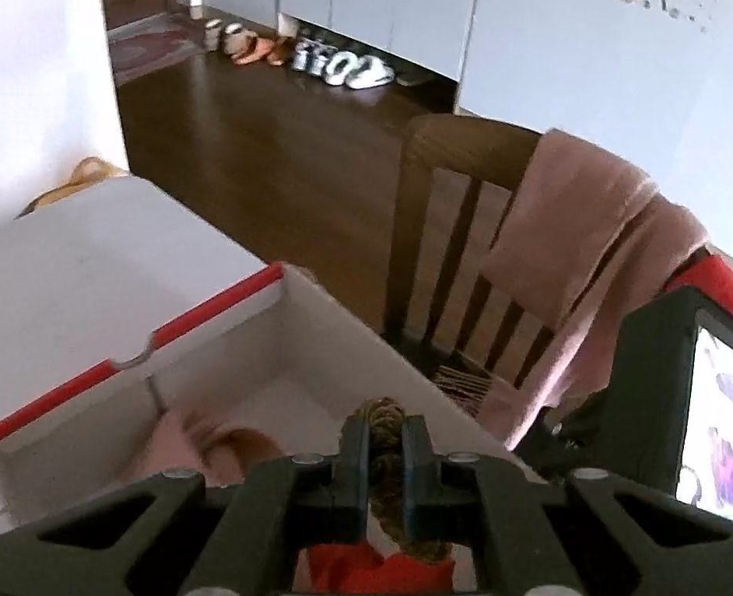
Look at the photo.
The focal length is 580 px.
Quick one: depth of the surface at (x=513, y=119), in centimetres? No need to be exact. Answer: 191
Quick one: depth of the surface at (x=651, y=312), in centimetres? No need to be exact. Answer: 17
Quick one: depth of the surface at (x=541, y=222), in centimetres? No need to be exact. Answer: 61
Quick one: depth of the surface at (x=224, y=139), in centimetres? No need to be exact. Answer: 196
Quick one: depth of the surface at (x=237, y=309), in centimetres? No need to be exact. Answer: 33
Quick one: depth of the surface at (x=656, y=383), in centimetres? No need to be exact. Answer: 15
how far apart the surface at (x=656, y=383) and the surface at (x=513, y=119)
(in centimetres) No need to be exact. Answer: 192
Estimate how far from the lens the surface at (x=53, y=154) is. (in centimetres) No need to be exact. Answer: 118
